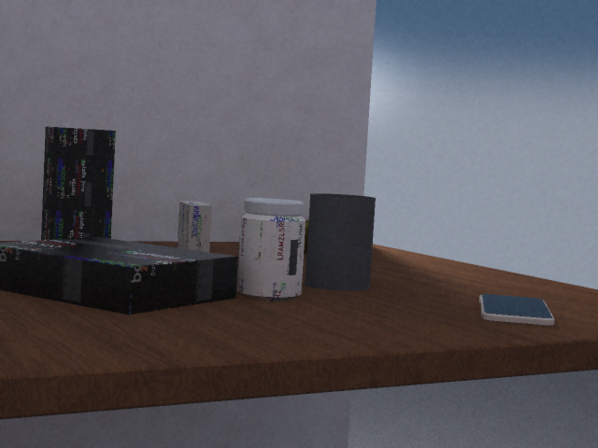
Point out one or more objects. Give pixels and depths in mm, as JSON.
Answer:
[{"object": "box", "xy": [78, 183], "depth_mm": 1334}]

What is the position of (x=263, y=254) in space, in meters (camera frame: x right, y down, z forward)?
(-0.037, 0.032, 1.057)

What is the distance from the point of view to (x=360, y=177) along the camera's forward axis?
183.1 cm

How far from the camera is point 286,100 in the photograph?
5.709 ft

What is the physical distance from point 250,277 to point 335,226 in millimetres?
154

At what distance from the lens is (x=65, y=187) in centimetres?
132.6

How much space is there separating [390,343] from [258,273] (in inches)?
8.90

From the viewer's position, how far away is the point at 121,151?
160.1 centimetres

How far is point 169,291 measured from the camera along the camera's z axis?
98.2cm

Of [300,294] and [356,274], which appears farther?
[356,274]

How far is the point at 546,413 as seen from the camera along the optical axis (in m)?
3.91

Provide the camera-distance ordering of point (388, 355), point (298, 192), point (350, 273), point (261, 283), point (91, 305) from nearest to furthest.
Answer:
point (388, 355)
point (91, 305)
point (261, 283)
point (350, 273)
point (298, 192)

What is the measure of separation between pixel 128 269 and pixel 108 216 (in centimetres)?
44.1

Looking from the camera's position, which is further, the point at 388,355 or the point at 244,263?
the point at 244,263

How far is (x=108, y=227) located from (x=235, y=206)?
381 millimetres

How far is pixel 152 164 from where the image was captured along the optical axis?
1.63 metres

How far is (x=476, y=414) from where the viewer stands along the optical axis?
12.546ft

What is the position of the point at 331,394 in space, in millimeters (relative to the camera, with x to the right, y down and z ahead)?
(59, 313, 1845)
